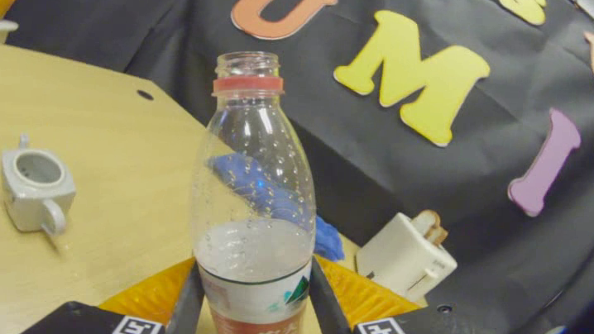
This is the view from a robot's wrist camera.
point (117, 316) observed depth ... 0.064 metres.
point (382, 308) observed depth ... 0.089 metres.
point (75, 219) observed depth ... 0.206 metres.
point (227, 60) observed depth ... 0.099 metres.
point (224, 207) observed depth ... 0.098 metres.
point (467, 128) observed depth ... 0.529 metres.
